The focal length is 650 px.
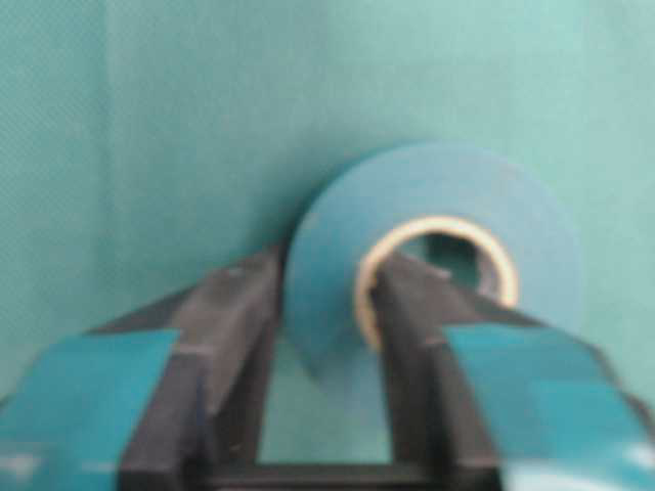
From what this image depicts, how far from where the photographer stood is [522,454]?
0.233 feet

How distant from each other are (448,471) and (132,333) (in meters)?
0.053

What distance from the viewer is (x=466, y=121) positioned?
0.157 meters

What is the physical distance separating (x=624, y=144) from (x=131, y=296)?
129mm

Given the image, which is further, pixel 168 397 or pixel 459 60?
pixel 459 60

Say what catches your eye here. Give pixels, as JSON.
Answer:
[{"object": "teal tape roll", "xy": [435, 257]}]

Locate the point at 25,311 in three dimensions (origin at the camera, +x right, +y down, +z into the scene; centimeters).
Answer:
(-7.2, 1.8, 16.0)

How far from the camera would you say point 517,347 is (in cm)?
9.2

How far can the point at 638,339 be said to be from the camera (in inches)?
6.89

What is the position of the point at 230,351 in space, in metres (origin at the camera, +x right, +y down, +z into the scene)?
(-0.014, 0.018, 0.106)

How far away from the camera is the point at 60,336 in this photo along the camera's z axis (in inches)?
6.39

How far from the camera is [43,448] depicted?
0.079 meters

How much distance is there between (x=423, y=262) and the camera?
0.468 feet

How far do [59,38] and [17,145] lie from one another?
0.088ft

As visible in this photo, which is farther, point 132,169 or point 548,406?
point 132,169

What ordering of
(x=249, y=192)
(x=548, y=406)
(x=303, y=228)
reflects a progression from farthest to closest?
(x=249, y=192) > (x=303, y=228) > (x=548, y=406)

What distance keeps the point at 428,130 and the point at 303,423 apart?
0.083m

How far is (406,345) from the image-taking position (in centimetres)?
10.4
